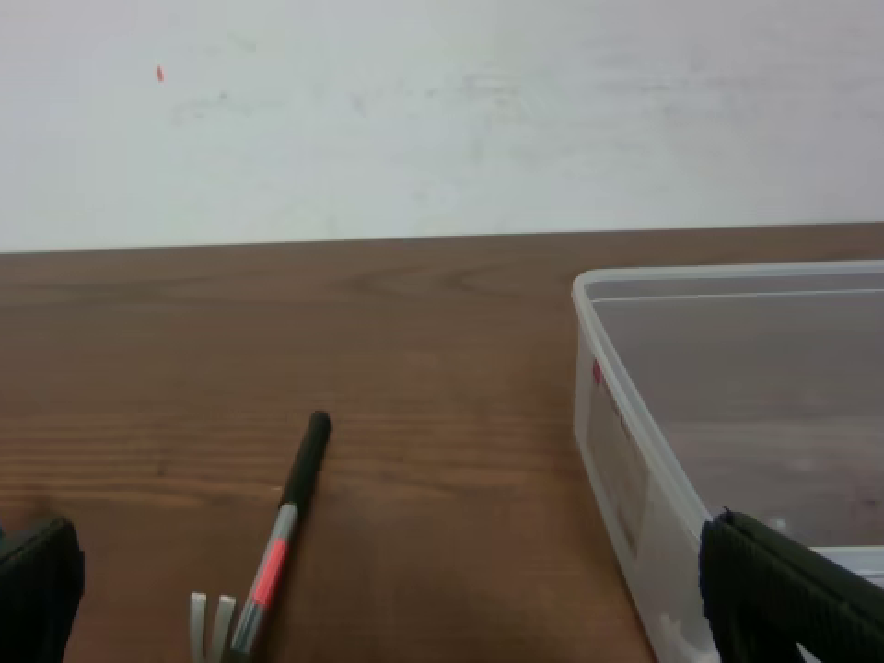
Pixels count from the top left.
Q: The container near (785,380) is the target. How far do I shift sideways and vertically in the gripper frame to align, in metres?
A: 0.226 metres to the right and 0.109 metres down
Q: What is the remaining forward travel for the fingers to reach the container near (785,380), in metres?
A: 0.235 metres
